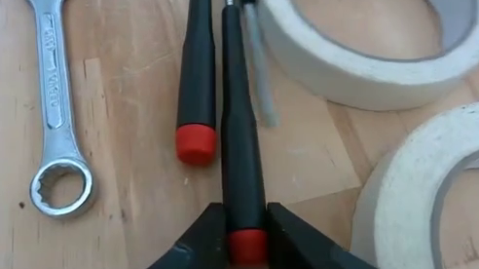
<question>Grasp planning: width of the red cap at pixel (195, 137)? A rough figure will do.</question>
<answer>0.01m</answer>
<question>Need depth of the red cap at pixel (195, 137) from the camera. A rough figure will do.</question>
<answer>0.09m</answer>
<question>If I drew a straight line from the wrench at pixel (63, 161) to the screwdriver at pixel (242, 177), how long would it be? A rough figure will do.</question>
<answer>0.05m</answer>
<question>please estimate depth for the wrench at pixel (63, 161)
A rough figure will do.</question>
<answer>0.09m</answer>
